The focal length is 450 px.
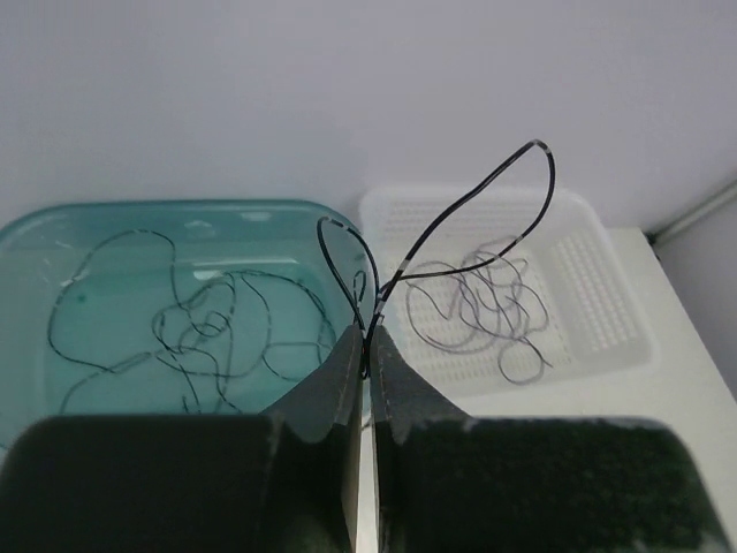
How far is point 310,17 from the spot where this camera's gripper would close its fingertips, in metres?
0.278

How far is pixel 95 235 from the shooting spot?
46.5 centimetres

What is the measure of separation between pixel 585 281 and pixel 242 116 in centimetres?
50.7

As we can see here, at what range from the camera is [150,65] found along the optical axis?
332 mm

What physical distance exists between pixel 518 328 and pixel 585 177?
227 millimetres

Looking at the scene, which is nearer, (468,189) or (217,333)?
(217,333)

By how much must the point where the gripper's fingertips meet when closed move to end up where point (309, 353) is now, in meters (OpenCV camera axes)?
(-0.054, 0.057, 0.372)

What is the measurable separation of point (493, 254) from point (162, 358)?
18.27 inches

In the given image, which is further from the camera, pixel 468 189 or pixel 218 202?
pixel 468 189

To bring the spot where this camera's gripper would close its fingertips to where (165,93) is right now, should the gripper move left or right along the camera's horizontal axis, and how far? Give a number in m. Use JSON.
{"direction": "left", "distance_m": 0.152}

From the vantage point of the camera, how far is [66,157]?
397 mm

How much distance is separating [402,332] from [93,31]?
40.5 centimetres

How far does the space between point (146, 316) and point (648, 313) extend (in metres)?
0.735

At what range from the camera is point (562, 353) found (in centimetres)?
61.9

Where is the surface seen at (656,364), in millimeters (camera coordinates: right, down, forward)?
(365, 90, 526)

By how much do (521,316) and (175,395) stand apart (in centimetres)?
45.5

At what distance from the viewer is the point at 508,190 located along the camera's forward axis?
58.0cm

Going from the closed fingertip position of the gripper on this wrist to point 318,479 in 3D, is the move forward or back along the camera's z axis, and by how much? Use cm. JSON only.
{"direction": "back", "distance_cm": 10.2}

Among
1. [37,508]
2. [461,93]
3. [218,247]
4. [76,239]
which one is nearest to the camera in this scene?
[37,508]

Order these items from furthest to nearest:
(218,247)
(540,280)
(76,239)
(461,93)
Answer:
(540,280)
(218,247)
(76,239)
(461,93)

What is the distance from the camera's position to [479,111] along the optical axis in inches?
17.48

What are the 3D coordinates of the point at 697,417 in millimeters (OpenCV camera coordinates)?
(500, 186, 632)

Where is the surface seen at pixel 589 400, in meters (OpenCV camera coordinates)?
(0.316, 0.150, 0.593)

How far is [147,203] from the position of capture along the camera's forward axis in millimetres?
464

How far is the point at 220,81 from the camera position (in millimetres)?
356

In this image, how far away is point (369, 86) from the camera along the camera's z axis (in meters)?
0.390
